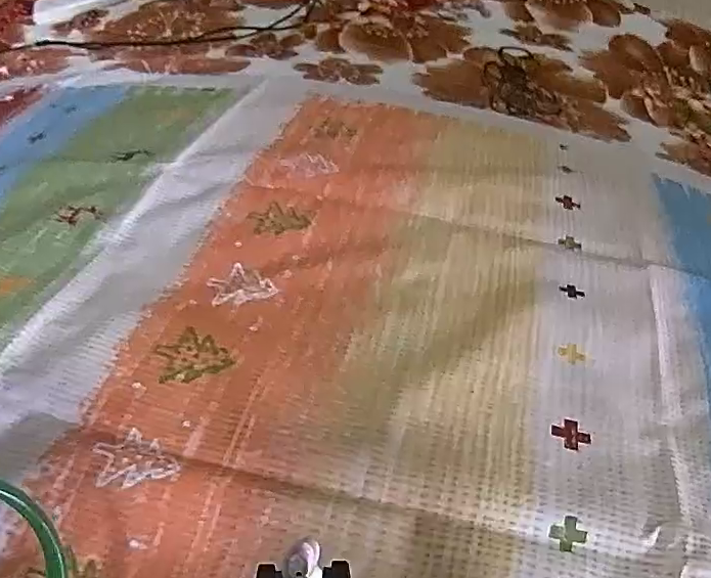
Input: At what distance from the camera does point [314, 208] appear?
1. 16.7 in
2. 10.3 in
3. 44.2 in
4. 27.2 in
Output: 1
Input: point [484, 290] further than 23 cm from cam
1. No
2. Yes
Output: 2
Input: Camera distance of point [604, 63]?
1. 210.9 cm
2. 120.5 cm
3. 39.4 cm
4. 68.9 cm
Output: 4
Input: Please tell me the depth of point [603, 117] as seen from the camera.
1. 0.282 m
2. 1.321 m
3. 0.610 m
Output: 3
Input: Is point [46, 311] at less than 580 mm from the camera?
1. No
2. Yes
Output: 2
